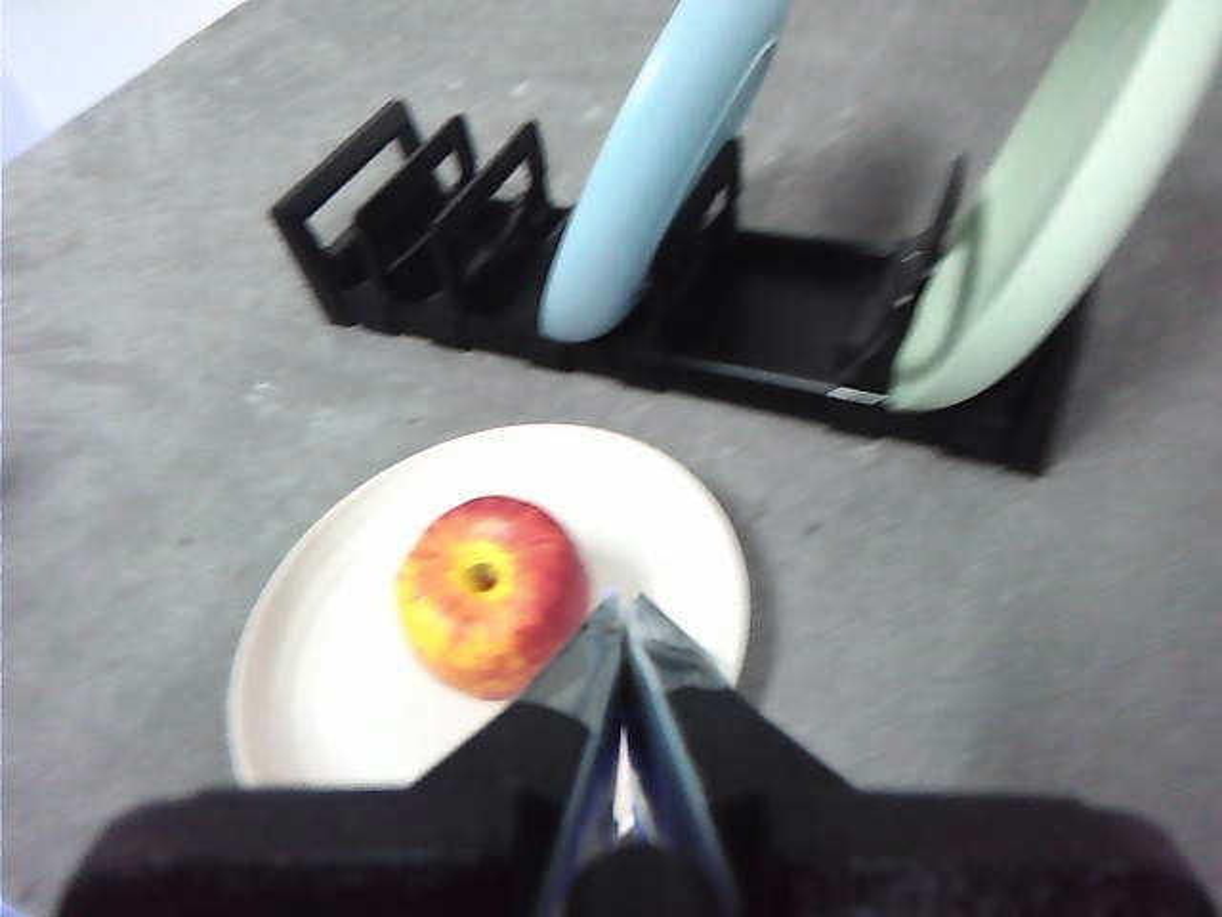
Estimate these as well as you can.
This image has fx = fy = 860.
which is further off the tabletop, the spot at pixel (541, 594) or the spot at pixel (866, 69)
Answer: the spot at pixel (541, 594)
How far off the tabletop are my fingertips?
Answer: about 7 in
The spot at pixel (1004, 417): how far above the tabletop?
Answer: about 1 in
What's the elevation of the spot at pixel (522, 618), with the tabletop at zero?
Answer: about 2 in
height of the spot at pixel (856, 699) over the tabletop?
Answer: about 0 in
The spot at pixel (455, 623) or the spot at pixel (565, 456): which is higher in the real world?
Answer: the spot at pixel (455, 623)
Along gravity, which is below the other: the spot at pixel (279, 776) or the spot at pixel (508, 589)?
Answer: the spot at pixel (279, 776)
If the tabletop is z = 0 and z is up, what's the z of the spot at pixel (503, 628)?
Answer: about 2 in
